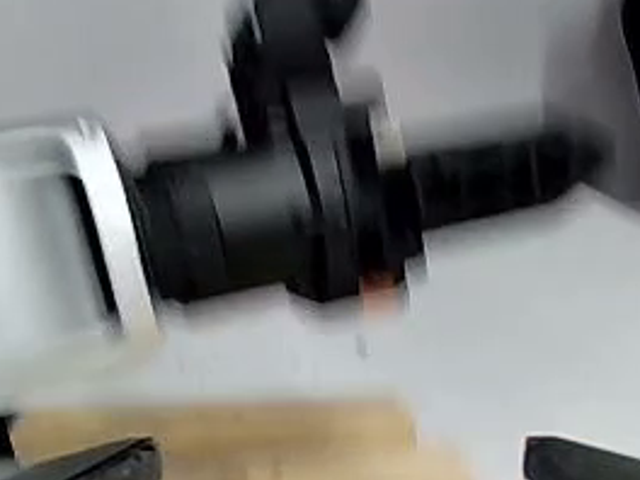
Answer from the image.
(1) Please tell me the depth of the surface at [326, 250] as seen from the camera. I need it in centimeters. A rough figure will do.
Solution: The depth is 23 centimeters.
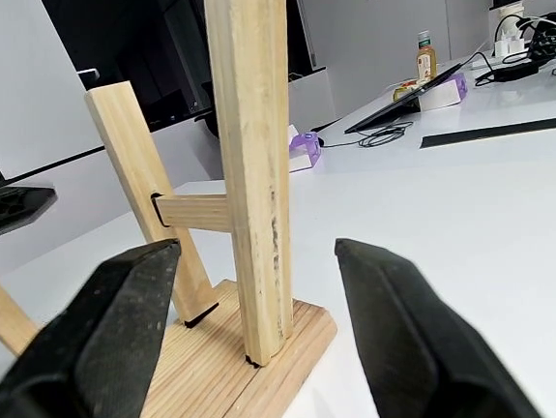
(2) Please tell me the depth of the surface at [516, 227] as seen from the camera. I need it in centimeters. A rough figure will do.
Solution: The depth is 29 centimeters.
